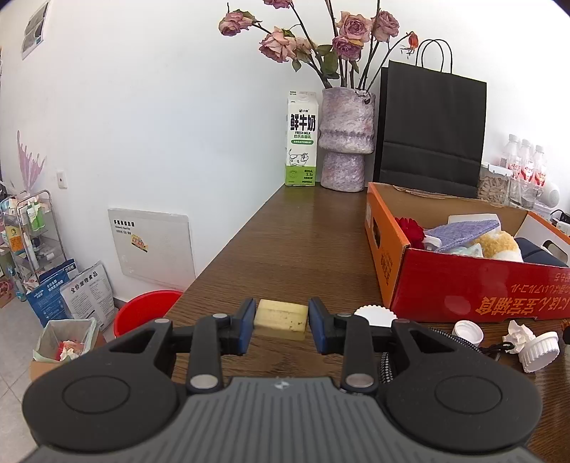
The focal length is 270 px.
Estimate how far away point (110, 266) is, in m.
1.104
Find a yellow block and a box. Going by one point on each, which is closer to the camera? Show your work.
Yellow block: at (284, 320), depth ≈ 13.2 cm
Box: at (303, 107), depth ≈ 56.5 cm
Comparison: 13.2 < 56.5
Closer: yellow block
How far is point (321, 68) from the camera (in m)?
0.494
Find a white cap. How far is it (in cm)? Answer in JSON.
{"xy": [467, 330], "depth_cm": 17.8}
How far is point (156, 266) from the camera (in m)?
1.003
